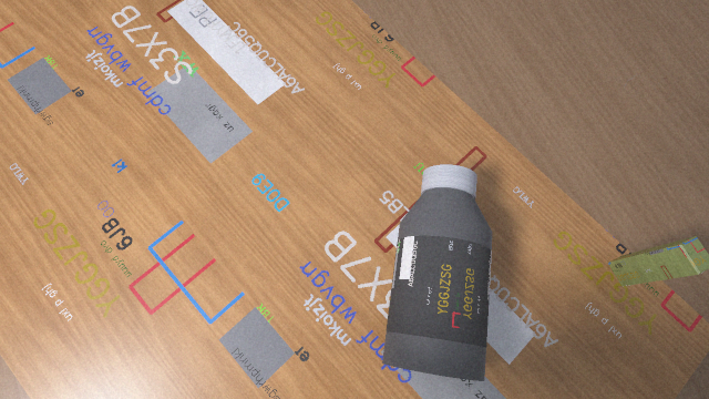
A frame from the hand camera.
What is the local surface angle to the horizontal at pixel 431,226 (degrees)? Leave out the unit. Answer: 29
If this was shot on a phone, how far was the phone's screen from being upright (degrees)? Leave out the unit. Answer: 72
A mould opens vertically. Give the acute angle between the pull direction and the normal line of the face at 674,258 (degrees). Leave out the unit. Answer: 90
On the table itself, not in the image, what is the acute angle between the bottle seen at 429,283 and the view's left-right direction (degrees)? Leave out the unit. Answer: 81
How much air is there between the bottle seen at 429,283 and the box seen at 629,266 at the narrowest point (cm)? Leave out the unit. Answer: 8.1
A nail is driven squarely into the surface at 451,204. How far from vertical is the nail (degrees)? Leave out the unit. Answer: 30
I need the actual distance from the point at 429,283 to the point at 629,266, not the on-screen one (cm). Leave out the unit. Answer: 12.7
